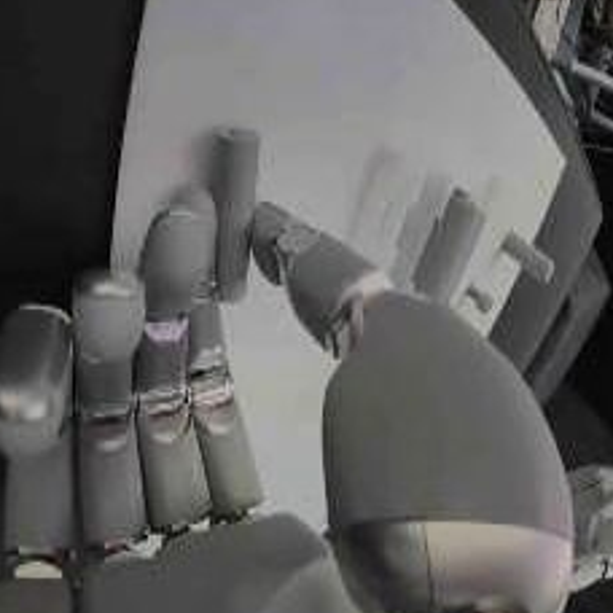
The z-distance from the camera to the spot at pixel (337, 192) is 6 inches.
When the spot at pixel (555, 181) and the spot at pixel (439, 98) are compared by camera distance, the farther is the spot at pixel (555, 181).
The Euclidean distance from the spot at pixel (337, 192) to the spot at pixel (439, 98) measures 3 inches.
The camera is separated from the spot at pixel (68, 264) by 4 inches.
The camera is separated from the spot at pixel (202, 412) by 4 inches.
